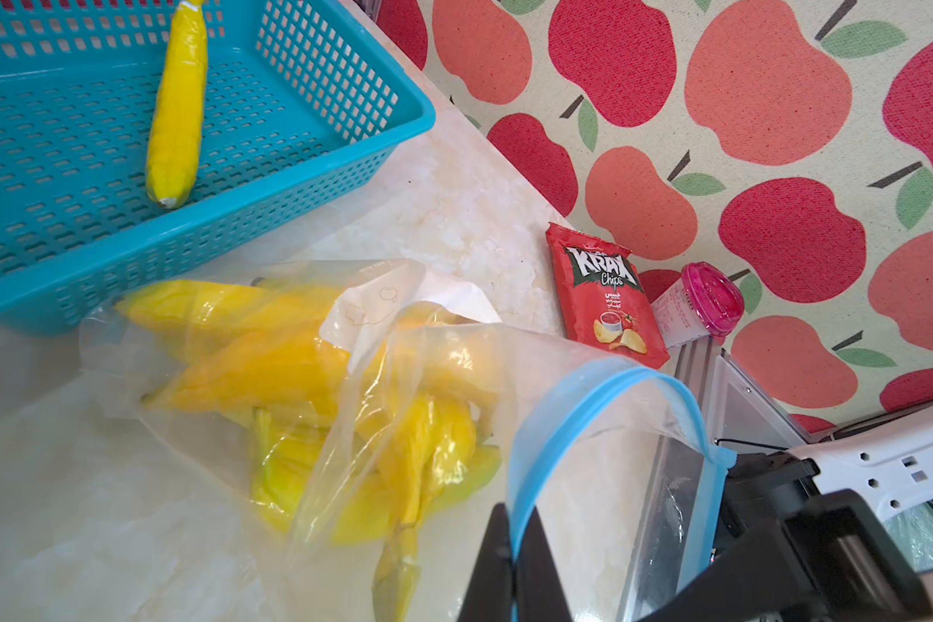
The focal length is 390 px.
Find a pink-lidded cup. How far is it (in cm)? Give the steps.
Location: (701, 305)
Opposite edges: (689, 264), (705, 335)
Apparent span = √((705 − 689)² + (335 − 264)²) = 73 px
Actual span ≈ 8.9 cm
Distance from the camera = focal length × actual span ÷ apparent span = 390 × 8.9 ÷ 73 = 47.5 cm
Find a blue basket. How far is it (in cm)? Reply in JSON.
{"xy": [315, 103], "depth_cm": 41.9}
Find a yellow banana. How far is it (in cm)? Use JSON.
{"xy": [180, 100], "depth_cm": 31.9}
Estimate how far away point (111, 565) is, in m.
0.213
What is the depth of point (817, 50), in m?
0.424
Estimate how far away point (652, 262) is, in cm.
64.2
